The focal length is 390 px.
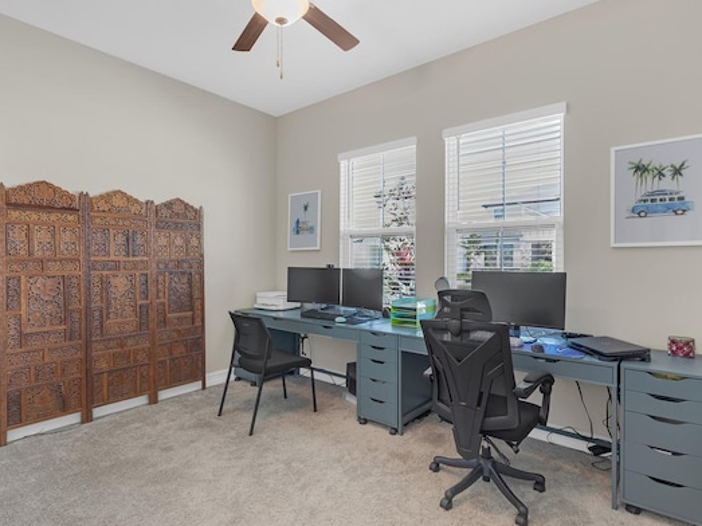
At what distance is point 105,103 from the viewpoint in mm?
3392

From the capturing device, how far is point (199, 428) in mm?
3057

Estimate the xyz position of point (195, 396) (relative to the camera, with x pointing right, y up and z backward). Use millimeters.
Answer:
(-1527, -1310, -3774)

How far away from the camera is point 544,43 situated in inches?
114

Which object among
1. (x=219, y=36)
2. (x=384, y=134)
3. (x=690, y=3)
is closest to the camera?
(x=690, y=3)

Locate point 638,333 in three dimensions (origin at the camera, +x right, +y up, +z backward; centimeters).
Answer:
(188, -46, -251)

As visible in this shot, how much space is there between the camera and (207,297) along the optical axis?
13.5 ft

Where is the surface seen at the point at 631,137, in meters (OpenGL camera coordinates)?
(1.85, 0.83, -2.55)

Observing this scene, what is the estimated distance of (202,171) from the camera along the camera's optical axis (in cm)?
409

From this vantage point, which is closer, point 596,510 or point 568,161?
point 596,510

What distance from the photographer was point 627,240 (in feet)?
8.33

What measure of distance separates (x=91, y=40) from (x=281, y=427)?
3.52 meters

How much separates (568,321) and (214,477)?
103 inches

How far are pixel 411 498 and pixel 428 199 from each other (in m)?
2.37

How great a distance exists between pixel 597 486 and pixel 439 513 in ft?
3.34

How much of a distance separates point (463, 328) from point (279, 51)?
2742mm

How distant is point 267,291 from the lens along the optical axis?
15.1 feet

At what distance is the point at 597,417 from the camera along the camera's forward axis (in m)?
2.67

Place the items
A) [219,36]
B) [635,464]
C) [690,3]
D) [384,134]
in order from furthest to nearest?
[384,134]
[219,36]
[690,3]
[635,464]

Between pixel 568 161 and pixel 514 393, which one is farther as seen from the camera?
pixel 568 161

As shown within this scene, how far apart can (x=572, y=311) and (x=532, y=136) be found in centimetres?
136

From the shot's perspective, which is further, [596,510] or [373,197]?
[373,197]

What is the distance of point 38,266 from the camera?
9.74ft
